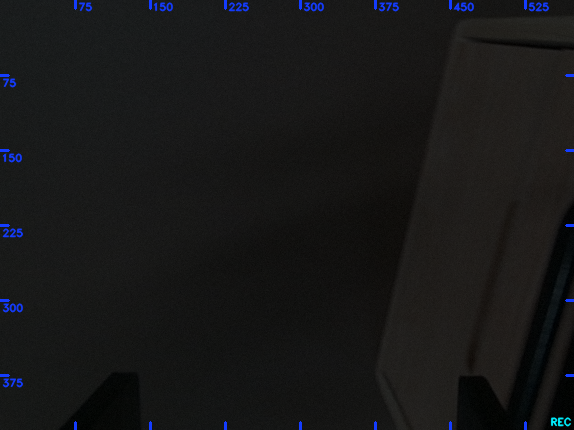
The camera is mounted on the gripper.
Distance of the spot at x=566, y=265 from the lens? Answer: 21.2 cm
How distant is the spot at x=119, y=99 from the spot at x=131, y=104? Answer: 0.9 cm
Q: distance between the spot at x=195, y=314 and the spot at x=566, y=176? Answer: 32.1 cm
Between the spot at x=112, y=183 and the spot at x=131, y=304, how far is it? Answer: 10.4 cm
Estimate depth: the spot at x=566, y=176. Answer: 26.4 cm
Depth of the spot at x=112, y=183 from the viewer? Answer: 42.7 cm
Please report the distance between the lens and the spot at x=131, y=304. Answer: 46.2 cm
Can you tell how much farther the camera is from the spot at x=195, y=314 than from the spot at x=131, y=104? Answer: 6.4 cm
